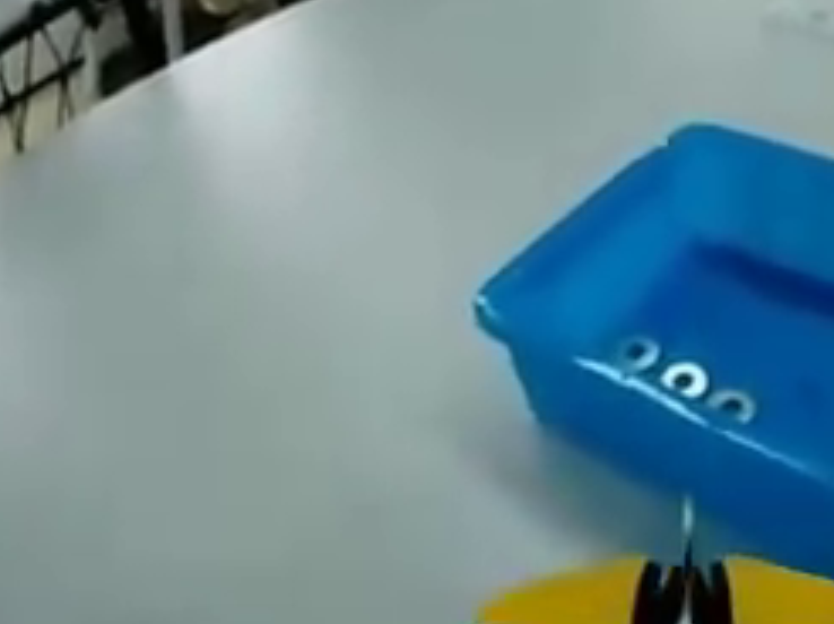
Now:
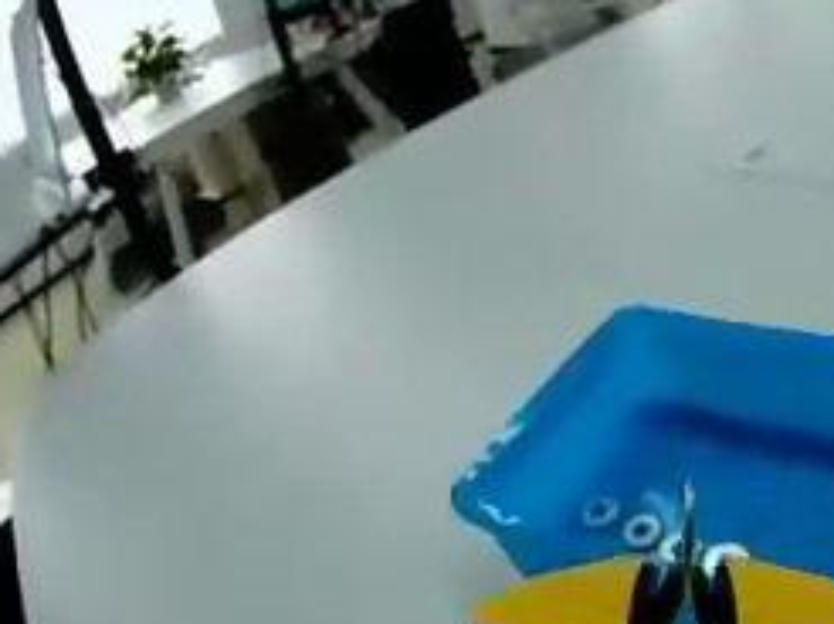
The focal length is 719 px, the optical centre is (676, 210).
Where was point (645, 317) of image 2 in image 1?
[715, 137]
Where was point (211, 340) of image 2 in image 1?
[197, 129]
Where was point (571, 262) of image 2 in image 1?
[612, 88]
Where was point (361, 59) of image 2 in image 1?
out of view
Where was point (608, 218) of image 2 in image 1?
[655, 52]
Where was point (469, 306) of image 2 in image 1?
[493, 118]
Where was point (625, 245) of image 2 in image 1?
[674, 81]
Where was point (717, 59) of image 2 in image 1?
out of view
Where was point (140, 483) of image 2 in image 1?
[94, 274]
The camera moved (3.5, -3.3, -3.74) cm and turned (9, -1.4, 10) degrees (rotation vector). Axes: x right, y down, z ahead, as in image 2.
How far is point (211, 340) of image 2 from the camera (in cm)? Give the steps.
In image 1: (197, 129)
Lens distortion: too large to triangulate
Depth by eye ≈ 47.7 cm
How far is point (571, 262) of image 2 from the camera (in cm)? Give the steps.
In image 1: (612, 88)
Lens distortion: small
Without the rotation = (612, 88) rotated by (-9, 1.4, -10) degrees = (620, 213)
Parallax in x = 620 - 571 = 49 px
Pixels from centre = 620 - 676 = -56 px
Depth = (focal length * move right - pixels from centre * move ahead) / parallax = (719 * 3.5 - (-56) * (-3.74)) / 49 = (2516.5 - 209.44) / 49 = 2307.06 / 49 = 47.1 cm
